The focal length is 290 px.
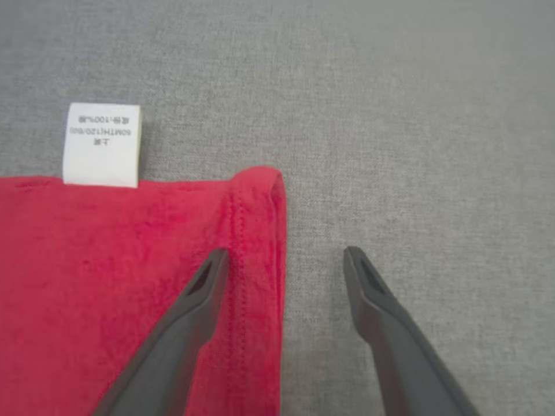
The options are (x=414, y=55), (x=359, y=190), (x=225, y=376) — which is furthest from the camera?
(x=414, y=55)

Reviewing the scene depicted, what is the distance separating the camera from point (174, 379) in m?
0.059

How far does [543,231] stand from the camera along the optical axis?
0.378 feet

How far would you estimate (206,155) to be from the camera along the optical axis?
122 millimetres

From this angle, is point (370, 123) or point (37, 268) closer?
point (37, 268)

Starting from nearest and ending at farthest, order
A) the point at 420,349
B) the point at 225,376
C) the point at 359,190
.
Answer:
1. the point at 420,349
2. the point at 225,376
3. the point at 359,190

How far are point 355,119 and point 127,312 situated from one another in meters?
0.121

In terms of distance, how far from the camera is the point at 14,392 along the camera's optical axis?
0.087 metres

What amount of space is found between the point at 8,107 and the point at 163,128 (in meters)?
0.073

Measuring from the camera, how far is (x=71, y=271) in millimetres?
101

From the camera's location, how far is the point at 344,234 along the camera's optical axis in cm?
11.2

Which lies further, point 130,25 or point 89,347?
point 130,25

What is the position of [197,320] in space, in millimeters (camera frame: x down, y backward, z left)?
(30, -73, 21)

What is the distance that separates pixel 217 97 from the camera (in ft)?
0.437

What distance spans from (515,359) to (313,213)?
0.310ft

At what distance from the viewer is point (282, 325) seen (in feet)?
0.324

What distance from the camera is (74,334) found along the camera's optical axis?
0.309 feet

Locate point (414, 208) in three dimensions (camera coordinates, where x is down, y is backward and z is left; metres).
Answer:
(0.000, -0.116, -0.056)

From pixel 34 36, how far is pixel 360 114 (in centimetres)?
16.8

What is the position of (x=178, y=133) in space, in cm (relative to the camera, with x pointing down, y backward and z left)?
(-3.2, -12.5, 4.2)

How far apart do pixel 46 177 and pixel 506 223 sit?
187mm

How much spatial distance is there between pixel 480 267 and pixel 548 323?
0.034 m

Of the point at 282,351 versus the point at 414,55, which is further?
the point at 414,55
